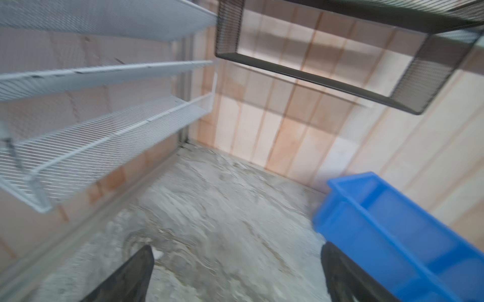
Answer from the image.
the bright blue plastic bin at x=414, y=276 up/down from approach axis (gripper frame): down by 5.6 inches
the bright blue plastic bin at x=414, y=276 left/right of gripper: right
